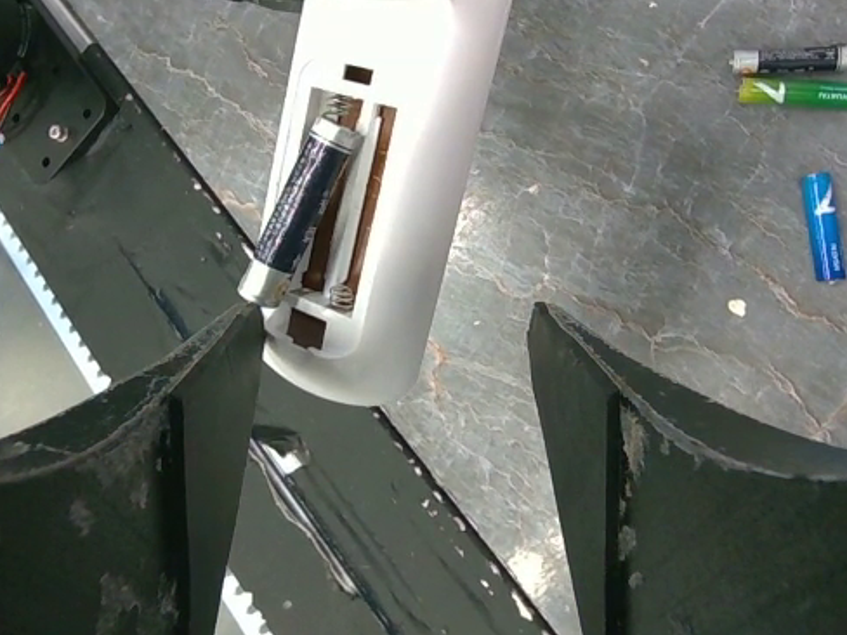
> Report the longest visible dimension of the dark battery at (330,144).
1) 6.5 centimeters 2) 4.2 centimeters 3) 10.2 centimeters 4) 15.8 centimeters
2
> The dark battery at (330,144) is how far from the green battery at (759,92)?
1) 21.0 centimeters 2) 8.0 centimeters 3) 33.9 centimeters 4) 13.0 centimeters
1
